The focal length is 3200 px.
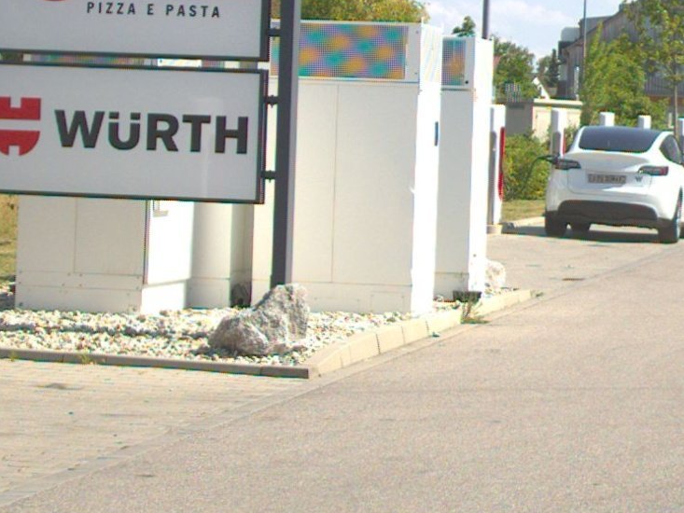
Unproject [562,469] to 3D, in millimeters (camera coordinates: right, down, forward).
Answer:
(1018, 979, 14770)

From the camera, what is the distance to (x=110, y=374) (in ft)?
64.4

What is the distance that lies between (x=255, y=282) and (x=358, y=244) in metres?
0.87

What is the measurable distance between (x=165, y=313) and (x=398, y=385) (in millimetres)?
4088

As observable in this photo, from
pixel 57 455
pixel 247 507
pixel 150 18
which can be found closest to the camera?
pixel 247 507

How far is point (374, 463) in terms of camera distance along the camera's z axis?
49.1 feet

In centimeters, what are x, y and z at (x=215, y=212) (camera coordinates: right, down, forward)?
(-96, -33, 2441)

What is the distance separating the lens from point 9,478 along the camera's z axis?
14.3 m

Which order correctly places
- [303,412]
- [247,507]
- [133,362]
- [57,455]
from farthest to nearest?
[133,362] > [303,412] > [57,455] > [247,507]

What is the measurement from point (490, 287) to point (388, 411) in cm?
948

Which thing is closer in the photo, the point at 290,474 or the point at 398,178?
the point at 290,474

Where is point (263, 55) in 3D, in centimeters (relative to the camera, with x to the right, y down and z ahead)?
(-52, -134, 2149)

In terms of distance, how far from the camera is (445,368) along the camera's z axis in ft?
67.3

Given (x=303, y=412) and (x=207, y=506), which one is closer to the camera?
(x=207, y=506)

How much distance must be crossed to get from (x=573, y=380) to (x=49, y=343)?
3507mm

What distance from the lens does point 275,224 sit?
25284 mm

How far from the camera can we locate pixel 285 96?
21521 mm

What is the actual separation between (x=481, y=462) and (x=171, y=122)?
710cm

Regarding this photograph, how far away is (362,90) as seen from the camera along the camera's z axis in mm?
24474

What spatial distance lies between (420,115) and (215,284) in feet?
6.78

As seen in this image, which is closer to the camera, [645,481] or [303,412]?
[645,481]

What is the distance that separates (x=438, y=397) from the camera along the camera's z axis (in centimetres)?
1862

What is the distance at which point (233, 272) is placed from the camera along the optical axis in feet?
81.2
